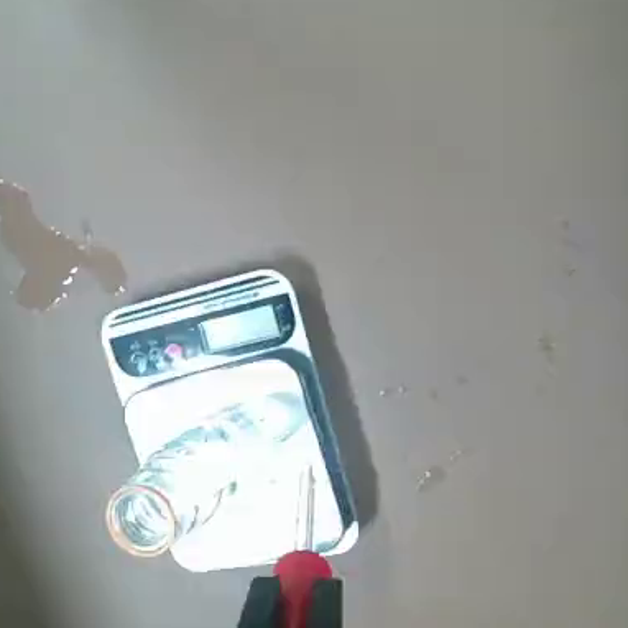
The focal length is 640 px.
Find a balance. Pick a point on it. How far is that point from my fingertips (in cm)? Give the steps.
Where the fingertips would meet: pixel (299, 608), depth ≈ 15.6 cm
Balance: pixel (212, 370), depth ≈ 43.3 cm
Ahead = object depth - fingertip depth = 43.3 - 15.6 = 27.7 cm
Right of the fingertips ≈ -7.4 cm
Down from the fingertips ≈ -6.5 cm
Straight-line distance = √(ahead² + right² + down²) = √(27.7² + (-7.4)² + (-6.5)²) = 29.4 cm
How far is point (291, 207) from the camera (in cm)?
42.1
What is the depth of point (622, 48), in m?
0.357
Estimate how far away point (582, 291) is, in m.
0.395
